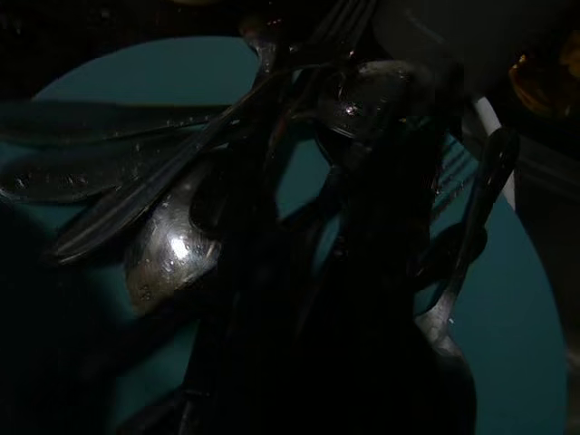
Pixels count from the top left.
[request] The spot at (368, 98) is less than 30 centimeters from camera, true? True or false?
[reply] true
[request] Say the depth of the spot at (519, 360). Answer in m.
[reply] 0.139 meters
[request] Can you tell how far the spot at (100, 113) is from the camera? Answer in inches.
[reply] 5.3 inches
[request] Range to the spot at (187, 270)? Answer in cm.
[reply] 11.3 centimeters
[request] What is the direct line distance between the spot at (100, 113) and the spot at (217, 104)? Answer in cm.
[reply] 4.4 centimeters
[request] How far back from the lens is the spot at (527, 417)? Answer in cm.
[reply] 12.7 centimeters
